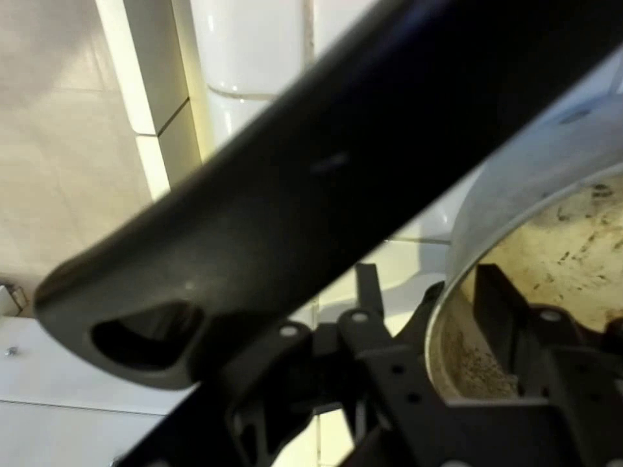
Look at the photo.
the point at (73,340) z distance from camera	3.7in
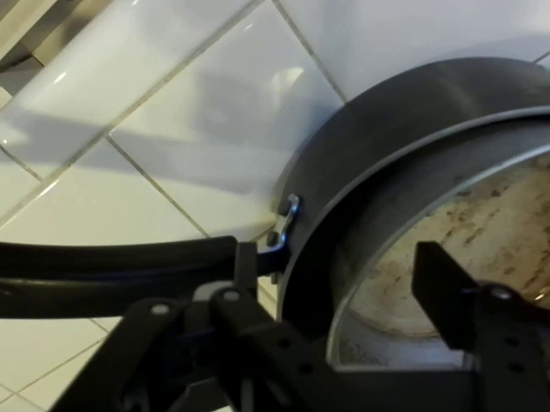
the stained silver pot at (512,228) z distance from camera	10.8in
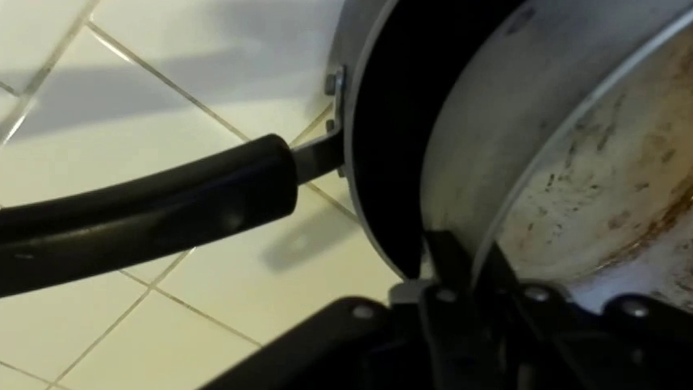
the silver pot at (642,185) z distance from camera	8.7in
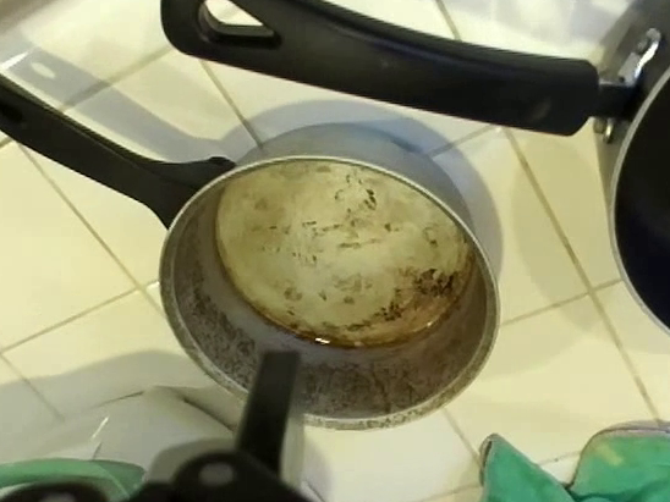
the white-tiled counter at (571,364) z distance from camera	20.1in
